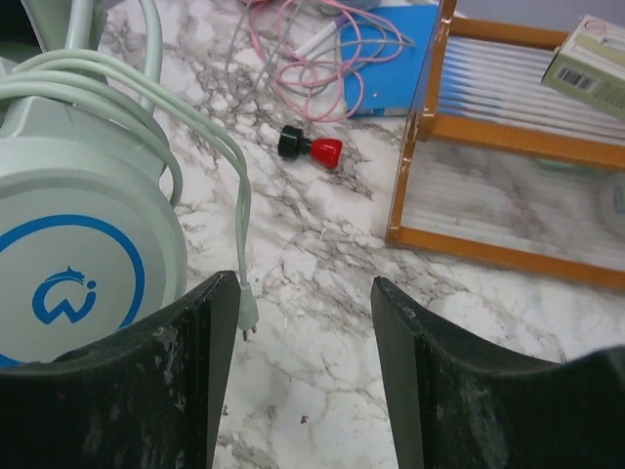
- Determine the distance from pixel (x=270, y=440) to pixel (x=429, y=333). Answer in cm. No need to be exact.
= 34
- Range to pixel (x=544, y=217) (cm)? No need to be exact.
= 45
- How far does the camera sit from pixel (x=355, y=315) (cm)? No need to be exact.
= 41
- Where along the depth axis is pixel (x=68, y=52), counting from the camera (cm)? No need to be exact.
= 12
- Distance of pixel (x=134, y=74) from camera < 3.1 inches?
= No.
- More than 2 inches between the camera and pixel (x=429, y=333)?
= Yes.
